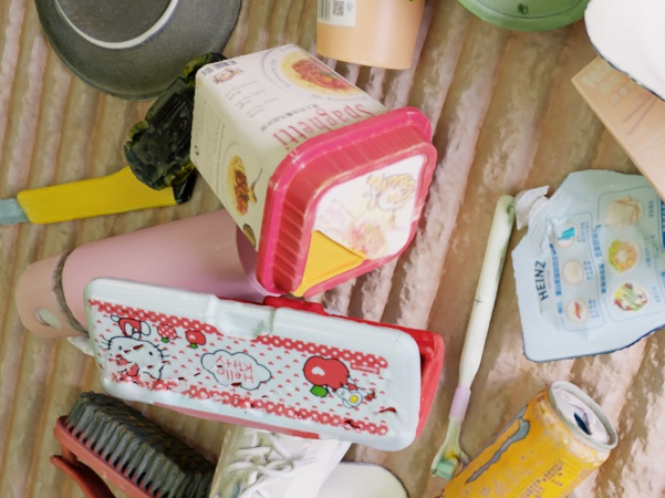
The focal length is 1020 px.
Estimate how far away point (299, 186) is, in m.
0.558
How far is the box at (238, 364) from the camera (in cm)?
59.4
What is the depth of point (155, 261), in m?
0.674
